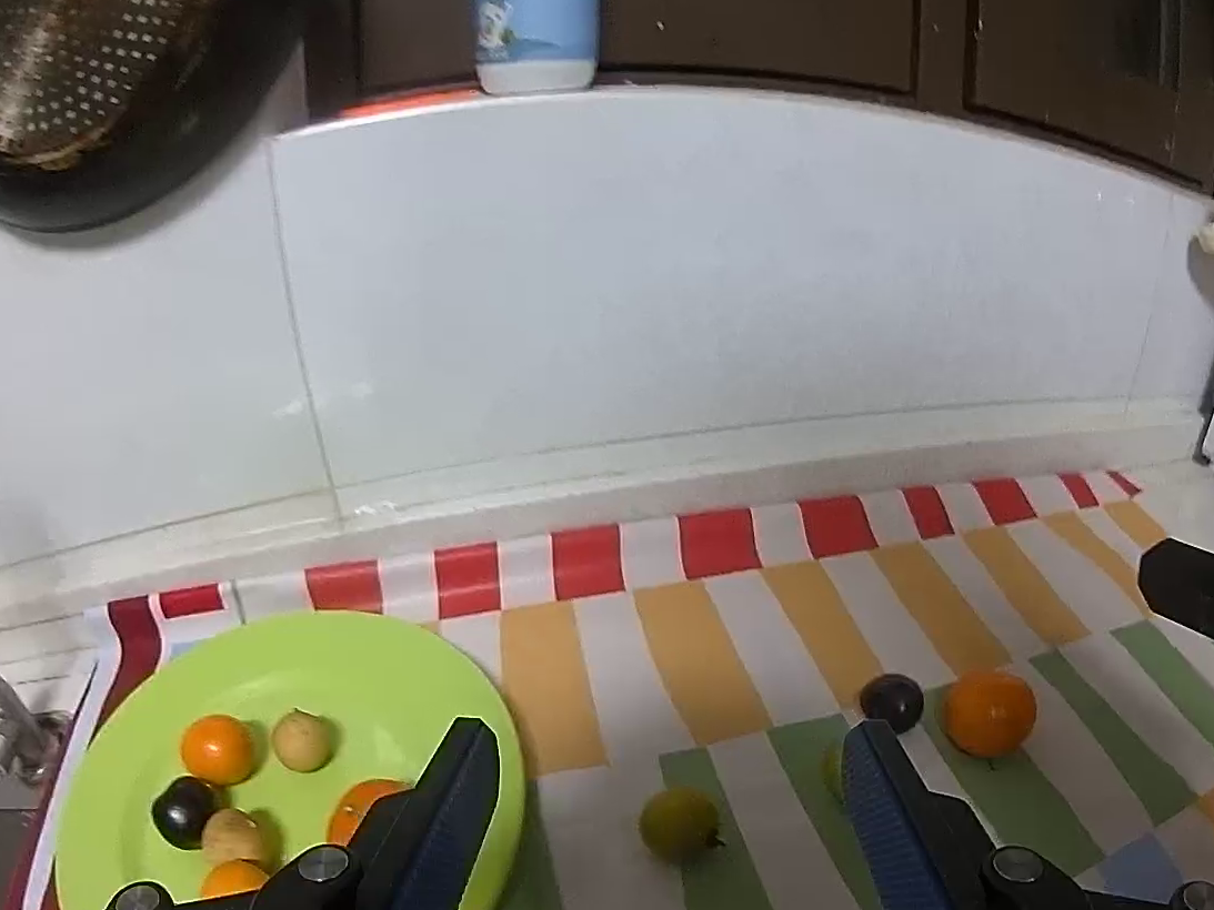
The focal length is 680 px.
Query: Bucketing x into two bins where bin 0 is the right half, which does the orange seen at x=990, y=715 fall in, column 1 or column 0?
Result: column 0
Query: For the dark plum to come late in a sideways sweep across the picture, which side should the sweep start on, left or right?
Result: left
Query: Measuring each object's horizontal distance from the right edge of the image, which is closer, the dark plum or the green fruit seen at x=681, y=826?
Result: the dark plum
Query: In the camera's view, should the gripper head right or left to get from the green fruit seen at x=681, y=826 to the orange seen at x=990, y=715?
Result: right
